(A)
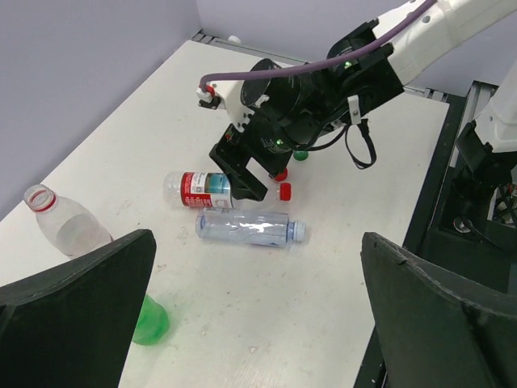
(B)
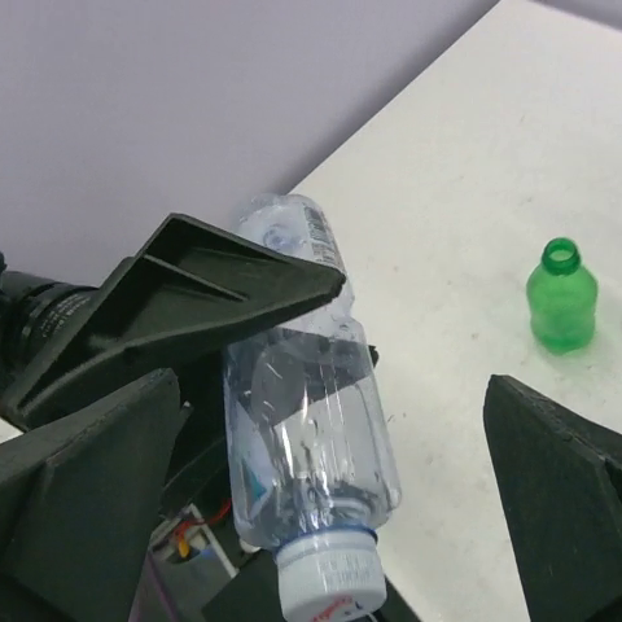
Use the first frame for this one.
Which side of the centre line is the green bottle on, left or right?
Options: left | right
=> left
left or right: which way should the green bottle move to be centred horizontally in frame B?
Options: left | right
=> left
